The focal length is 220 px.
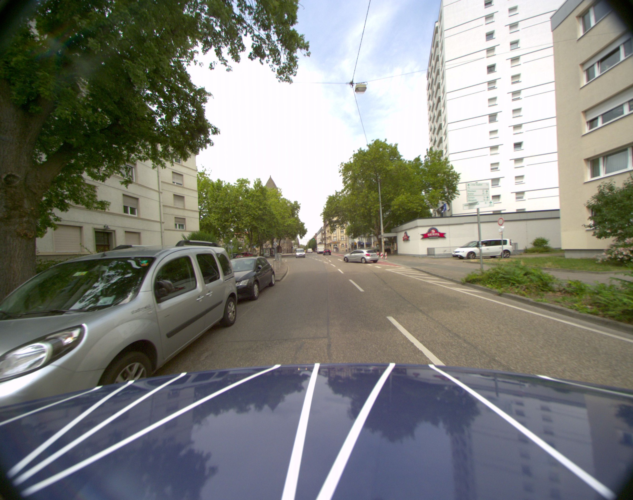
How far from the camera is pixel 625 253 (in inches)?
361

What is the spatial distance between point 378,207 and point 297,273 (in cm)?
1903

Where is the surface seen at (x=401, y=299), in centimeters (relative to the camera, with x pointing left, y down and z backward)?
(-280, 157, -746)

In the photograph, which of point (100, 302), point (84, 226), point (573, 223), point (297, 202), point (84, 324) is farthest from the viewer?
point (297, 202)

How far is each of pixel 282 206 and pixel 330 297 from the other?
55794mm

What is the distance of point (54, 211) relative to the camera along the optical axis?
22.5ft

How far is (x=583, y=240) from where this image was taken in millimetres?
13157

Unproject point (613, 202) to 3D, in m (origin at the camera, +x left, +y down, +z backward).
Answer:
(-12.97, -2.21, -9.75)

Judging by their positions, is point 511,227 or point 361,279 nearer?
point 361,279

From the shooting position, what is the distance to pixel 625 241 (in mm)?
9366

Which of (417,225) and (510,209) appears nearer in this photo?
(417,225)

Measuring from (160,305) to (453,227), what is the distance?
27923 mm

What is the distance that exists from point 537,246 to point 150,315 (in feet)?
107

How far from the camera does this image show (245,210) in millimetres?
42479

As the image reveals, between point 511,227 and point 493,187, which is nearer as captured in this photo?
point 511,227

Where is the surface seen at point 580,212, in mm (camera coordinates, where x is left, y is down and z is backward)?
(-15655, -2375, -13258)

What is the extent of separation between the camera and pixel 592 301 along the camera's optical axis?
5446mm

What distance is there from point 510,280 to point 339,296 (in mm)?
5703

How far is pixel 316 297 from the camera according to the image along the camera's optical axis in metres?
8.22

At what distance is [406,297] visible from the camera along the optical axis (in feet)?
25.9

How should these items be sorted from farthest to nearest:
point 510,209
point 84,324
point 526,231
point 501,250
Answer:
point 510,209
point 526,231
point 501,250
point 84,324

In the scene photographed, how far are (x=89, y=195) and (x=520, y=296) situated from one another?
45.4 feet

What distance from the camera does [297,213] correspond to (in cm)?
7462
